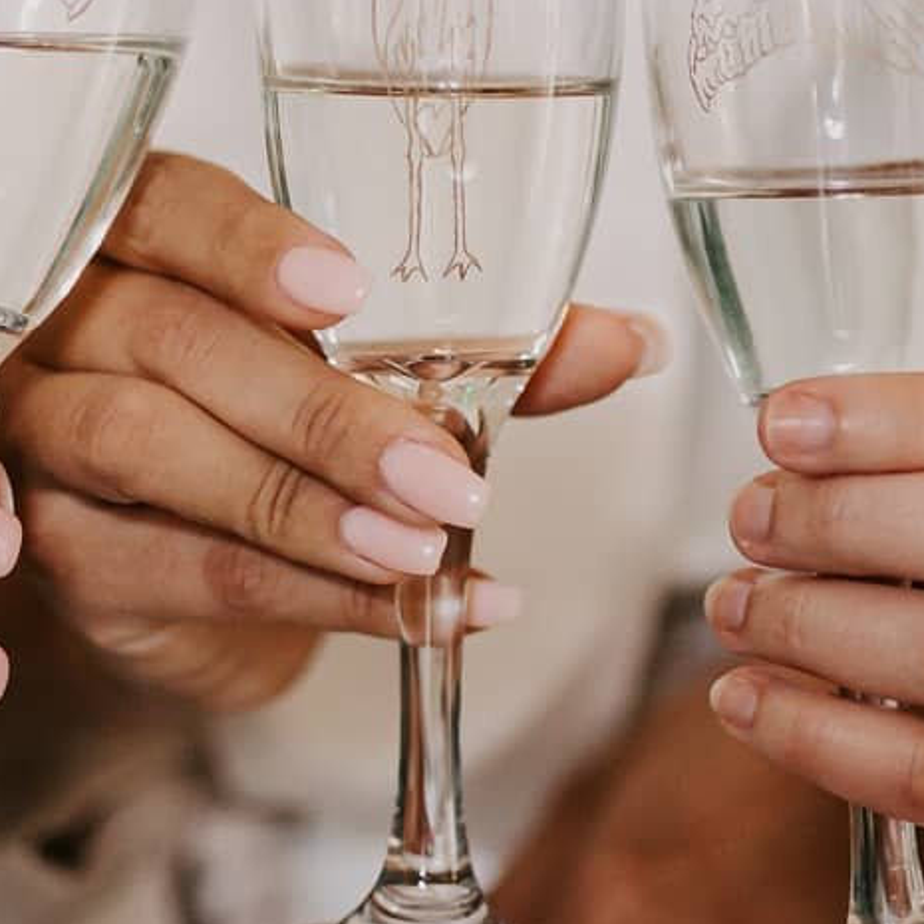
depth to the glass stem located at (436, 702): 58.8 cm
the glass stem located at (436, 702) overall length: 8.3 cm
the glass stem located at (436, 702) width (real): 0.9 cm
